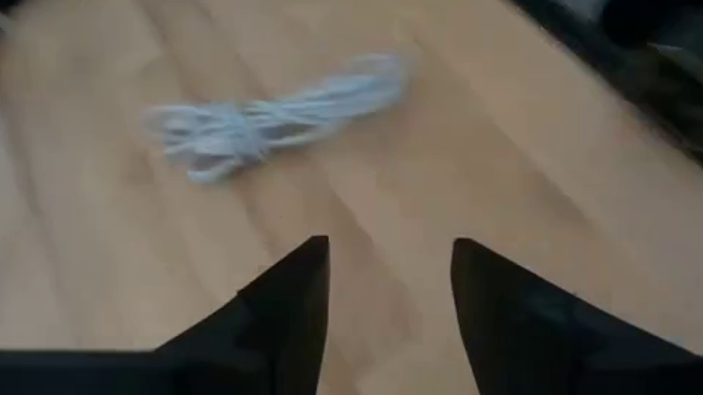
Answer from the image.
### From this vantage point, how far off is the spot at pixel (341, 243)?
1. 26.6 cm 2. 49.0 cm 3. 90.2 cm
1

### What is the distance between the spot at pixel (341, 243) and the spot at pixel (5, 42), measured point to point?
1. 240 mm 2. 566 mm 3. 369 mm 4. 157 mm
3

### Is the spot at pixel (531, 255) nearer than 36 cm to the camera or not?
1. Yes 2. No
1

